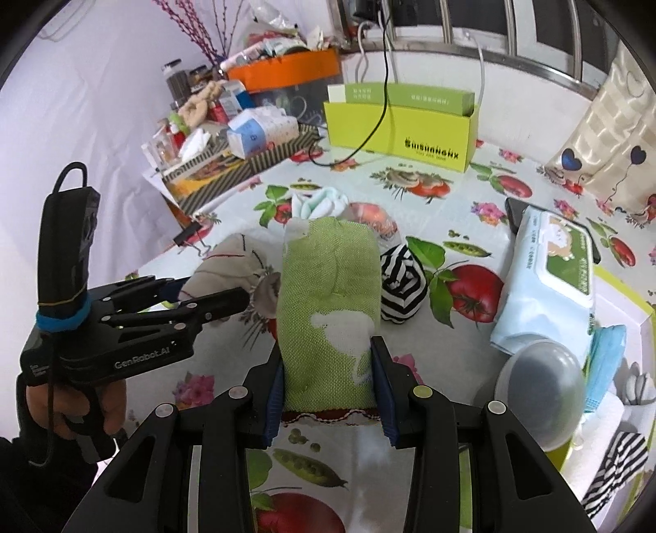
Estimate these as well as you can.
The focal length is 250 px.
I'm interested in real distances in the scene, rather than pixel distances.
Question: How long would a straight line from the spot at (334, 388) to the spot at (202, 194) be?
Answer: 413 millimetres

Question: the depth at the spot at (301, 453)?
Answer: 148 millimetres

Question: Depth estimate for the spot at (148, 288), please.
Answer: 170 millimetres

Question: Has the spot at (309, 175) got more than 500 millimetres of space between it and the camera? Return a boolean.
Answer: False

Question: What's the range from the camera to the spot at (202, 194)?
Answer: 384 millimetres

Question: Find the distance between the spot at (231, 377) and the camera.
Answer: 194 millimetres

